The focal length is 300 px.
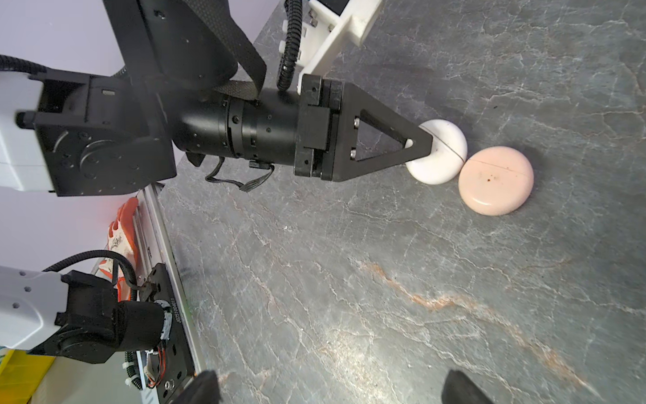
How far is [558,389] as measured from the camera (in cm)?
17.5

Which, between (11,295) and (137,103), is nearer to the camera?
(137,103)

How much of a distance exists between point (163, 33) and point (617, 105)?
11.37 inches

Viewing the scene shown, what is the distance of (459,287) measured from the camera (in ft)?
0.741

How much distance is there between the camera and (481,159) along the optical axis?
227 mm

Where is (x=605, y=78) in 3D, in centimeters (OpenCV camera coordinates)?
(19.8, -8.0, 21.1)

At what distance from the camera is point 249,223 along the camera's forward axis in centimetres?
40.4

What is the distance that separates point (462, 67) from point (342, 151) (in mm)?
157

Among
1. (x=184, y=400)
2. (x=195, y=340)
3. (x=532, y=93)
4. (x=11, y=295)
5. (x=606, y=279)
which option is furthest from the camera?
(x=195, y=340)

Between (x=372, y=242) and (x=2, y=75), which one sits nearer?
(x=2, y=75)

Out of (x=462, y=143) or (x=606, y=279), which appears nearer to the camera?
(x=606, y=279)

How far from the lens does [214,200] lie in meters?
0.472

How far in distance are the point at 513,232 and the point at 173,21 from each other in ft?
0.823

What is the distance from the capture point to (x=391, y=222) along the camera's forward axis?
277mm

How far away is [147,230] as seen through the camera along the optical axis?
57.6cm

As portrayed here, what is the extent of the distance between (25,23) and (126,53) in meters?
0.418

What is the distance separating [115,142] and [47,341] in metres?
0.279

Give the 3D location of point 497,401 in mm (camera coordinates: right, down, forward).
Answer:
(116, 124, 190)

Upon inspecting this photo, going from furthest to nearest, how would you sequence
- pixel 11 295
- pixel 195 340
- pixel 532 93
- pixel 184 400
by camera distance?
pixel 195 340 → pixel 11 295 → pixel 532 93 → pixel 184 400

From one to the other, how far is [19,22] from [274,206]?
1.387 feet

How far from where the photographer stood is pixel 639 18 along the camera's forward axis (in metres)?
0.210

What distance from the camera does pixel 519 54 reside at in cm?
25.4

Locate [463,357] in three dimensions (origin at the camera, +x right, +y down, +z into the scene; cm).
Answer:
(10.2, 10.6, 21.0)
